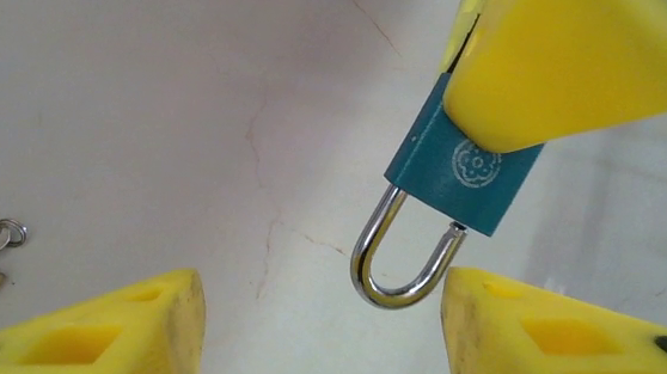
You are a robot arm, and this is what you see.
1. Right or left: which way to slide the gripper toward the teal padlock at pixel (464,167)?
My answer: right.
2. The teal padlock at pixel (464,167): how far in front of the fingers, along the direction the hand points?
0.010 metres along the approach axis.
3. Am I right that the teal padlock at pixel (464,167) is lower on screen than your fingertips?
No.
